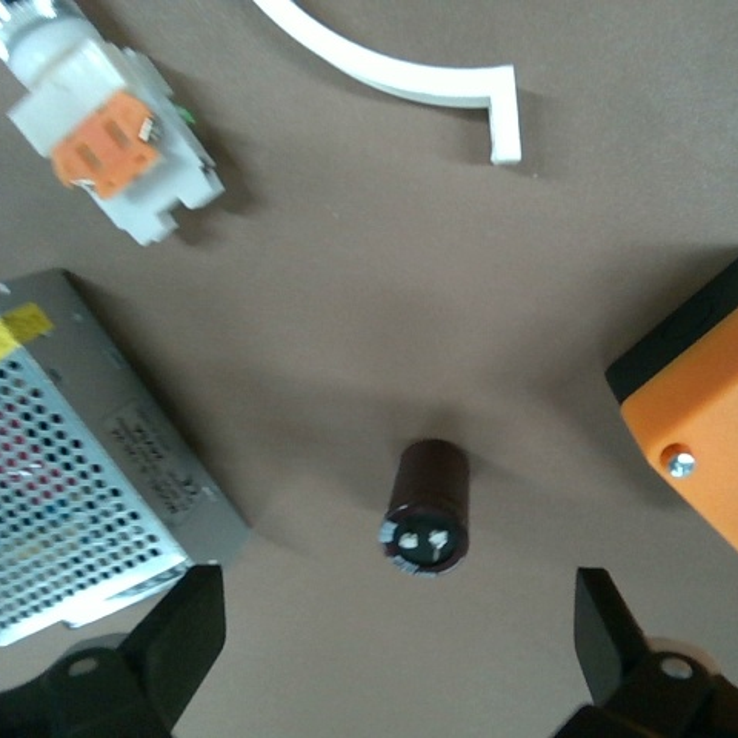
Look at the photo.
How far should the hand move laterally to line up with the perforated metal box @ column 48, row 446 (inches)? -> left 4.8 inches
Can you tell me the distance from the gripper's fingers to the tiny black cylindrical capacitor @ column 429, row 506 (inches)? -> 1.3 inches
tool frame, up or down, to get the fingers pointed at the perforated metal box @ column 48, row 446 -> up
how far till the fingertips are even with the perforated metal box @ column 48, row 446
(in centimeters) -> 4.0 centimeters
